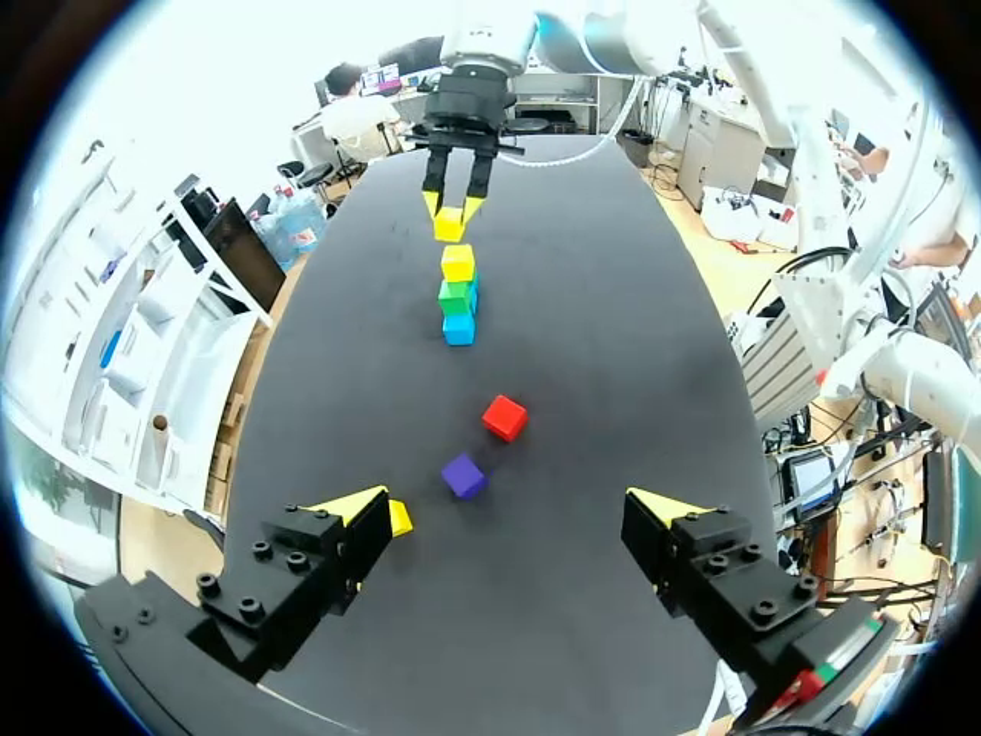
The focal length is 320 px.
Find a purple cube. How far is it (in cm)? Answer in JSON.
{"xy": [462, 474], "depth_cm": 28.0}
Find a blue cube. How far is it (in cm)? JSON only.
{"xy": [457, 325], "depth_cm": 35.9}
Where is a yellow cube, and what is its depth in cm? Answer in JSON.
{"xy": [457, 264], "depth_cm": 33.1}
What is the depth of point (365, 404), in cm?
35.5
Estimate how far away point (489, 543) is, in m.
0.273
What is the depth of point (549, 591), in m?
0.246
